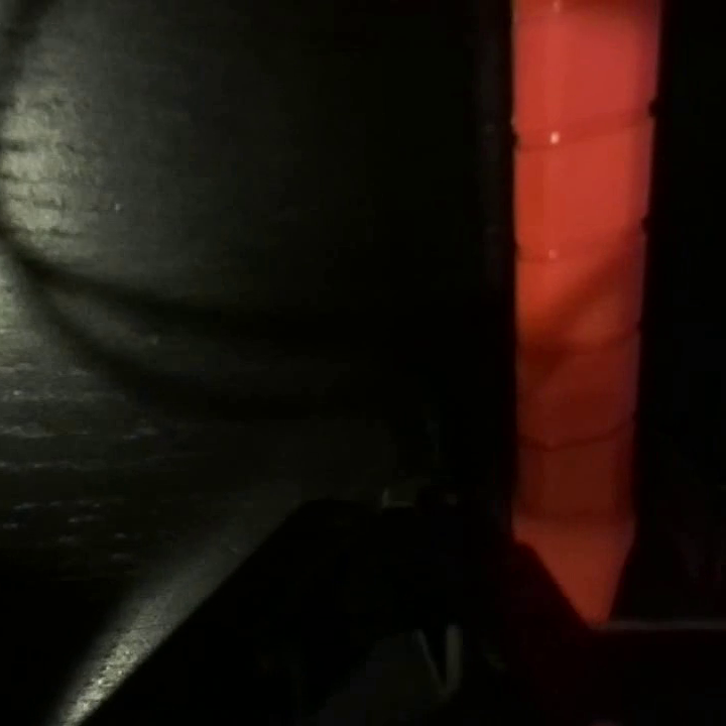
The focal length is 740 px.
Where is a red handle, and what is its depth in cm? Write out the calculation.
Pixel: (582, 232)
Edge pixels: (516, 313), (641, 314)
Span in pixels = √((641 − 516)² + (314 − 313)²) = 125 px
True span ≈ 2.4 cm
Depth = focal length × true span / span in pixels = 740 × 2.4 / 125 = 14.2 cm
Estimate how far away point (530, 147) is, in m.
0.129
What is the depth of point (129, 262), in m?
0.146
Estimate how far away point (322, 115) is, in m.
0.140
